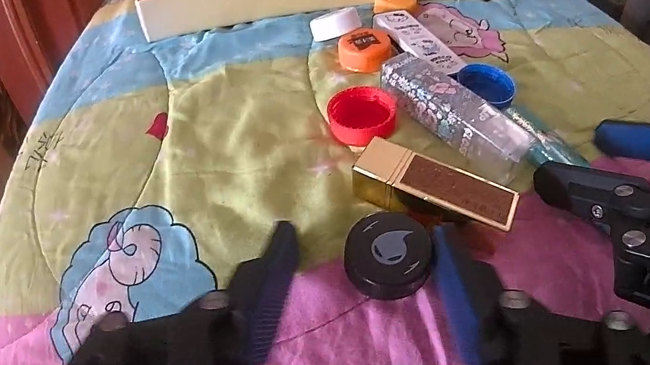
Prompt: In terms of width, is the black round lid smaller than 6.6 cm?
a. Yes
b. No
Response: a.

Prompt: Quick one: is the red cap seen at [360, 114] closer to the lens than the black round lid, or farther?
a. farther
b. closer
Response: a.

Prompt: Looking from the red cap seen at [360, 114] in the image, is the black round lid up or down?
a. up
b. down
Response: b.

